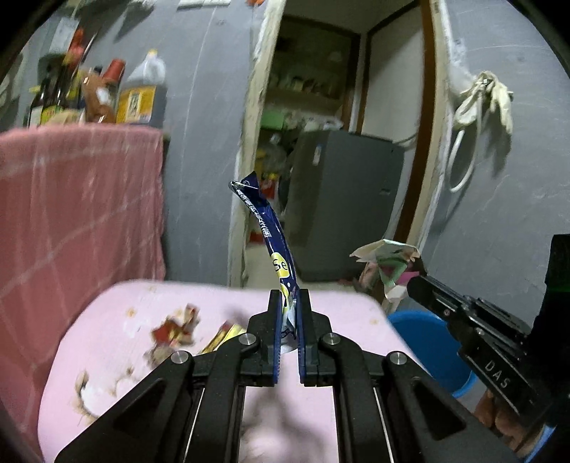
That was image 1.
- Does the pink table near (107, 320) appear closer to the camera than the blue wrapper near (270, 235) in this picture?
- No.
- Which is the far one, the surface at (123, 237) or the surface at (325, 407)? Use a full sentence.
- Measured from the camera, the farther of the surface at (123, 237) and the surface at (325, 407) is the surface at (123, 237).
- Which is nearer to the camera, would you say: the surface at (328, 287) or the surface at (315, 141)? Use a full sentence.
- Of the surface at (328, 287) and the surface at (315, 141), nearest the camera position is the surface at (315, 141).
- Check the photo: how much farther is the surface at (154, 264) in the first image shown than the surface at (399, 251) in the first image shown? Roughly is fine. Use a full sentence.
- The difference in camera distance, the surface at (154, 264) in the first image shown minus the surface at (399, 251) in the first image shown, is 34 centimeters.
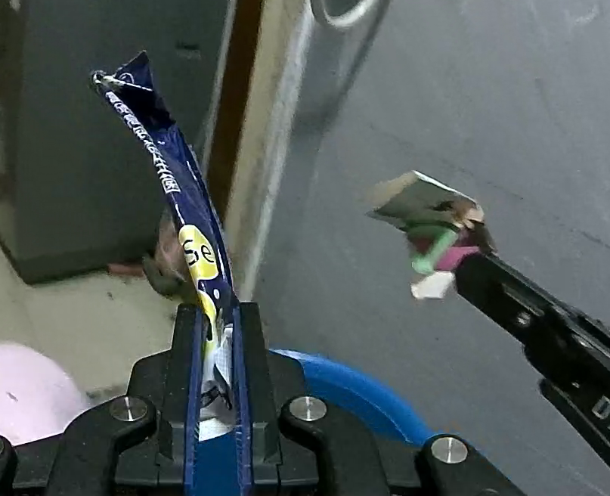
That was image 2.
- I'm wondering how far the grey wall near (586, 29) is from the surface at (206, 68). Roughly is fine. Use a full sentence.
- The surface at (206, 68) and the grey wall near (586, 29) are 86 centimeters apart.
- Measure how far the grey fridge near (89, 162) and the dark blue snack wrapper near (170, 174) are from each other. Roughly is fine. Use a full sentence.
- The straight-line distance between the grey fridge near (89, 162) and the dark blue snack wrapper near (170, 174) is 94 centimeters.
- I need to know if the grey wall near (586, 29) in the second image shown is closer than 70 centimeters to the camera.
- Yes.
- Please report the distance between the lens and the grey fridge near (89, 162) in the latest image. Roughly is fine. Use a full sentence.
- The depth at the grey fridge near (89, 162) in the latest image is 94 centimeters.
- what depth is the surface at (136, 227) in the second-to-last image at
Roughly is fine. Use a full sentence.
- The distance between the lens and the surface at (136, 227) in the second-to-last image is 38 centimeters.
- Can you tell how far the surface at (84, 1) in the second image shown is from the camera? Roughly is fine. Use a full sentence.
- Looking through the camera, the surface at (84, 1) in the second image shown is about 75 centimeters away.
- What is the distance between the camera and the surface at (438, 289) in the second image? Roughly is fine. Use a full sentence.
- The surface at (438, 289) in the second image has a depth from the camera of 19 centimeters.
